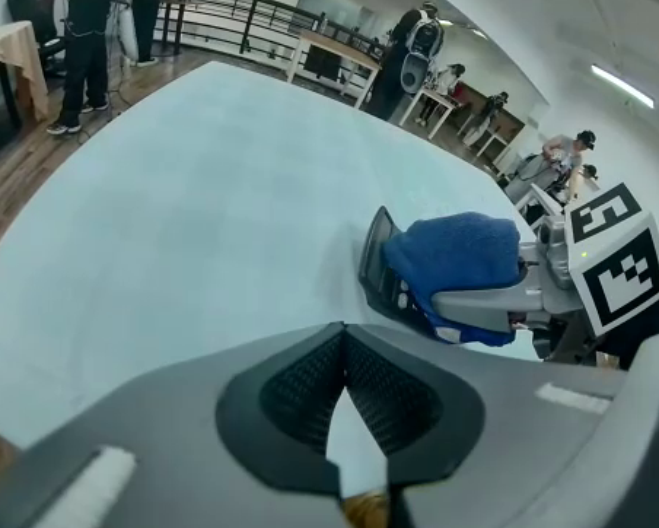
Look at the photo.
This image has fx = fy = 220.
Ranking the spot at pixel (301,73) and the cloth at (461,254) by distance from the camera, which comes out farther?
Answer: The spot at pixel (301,73).
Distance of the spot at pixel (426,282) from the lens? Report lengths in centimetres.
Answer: 20.1 centimetres.
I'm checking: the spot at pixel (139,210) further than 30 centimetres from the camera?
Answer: No.
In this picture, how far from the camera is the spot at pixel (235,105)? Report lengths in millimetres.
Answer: 329 millimetres.
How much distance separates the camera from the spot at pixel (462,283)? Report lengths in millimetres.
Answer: 180 millimetres.
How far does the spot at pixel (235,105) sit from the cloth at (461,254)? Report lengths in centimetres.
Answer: 43.9 centimetres.
